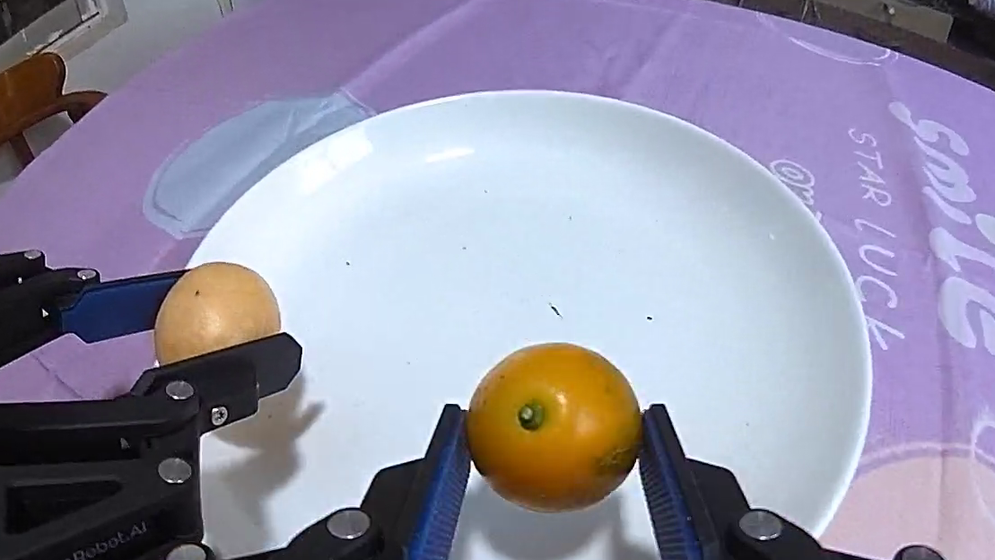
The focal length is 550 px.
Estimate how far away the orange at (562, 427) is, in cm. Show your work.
Actual span ≈ 3.6 cm
Edges: (466, 427), (641, 427)
Span in pixels = 641 − 466 = 175 px
Depth = focal length × actual span ÷ span in pixels = 550 × 3.6 ÷ 175 = 11.3 cm
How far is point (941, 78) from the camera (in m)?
0.411
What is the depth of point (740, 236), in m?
0.224
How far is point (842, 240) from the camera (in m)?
0.252
